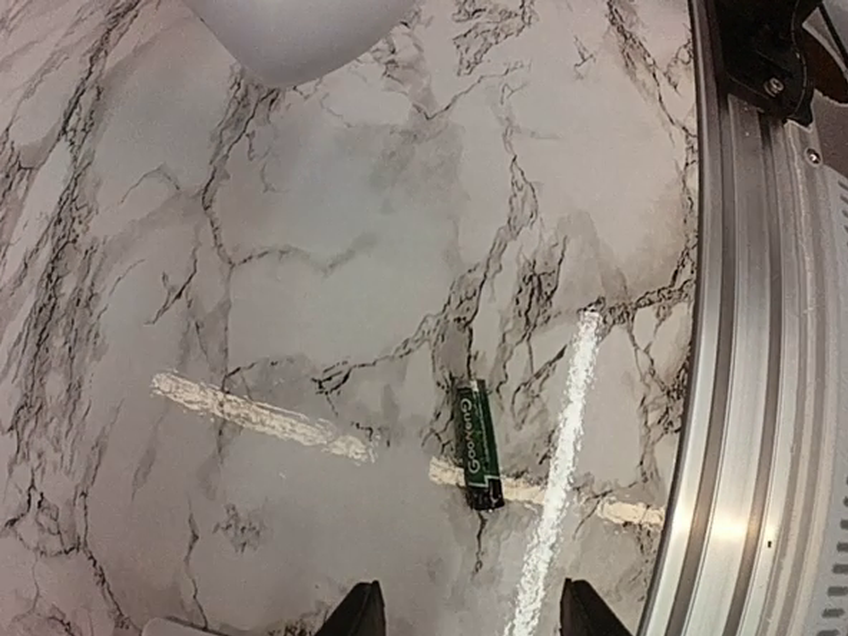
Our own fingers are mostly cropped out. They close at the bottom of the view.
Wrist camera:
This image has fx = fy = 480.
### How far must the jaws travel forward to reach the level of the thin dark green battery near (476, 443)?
Around 6.3 cm

